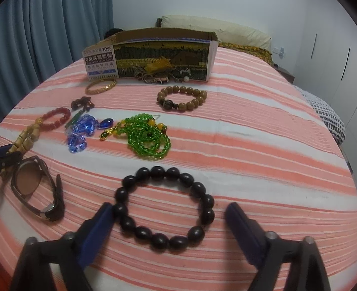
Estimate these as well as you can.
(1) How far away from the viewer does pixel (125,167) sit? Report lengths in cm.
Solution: 13.9
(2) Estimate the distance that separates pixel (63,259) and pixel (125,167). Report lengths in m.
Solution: 0.104
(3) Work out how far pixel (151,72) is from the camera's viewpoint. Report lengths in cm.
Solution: 28.4
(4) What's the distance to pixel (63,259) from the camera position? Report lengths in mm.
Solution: 39
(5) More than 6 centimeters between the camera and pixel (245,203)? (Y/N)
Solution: Y
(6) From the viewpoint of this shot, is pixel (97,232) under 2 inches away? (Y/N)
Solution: N
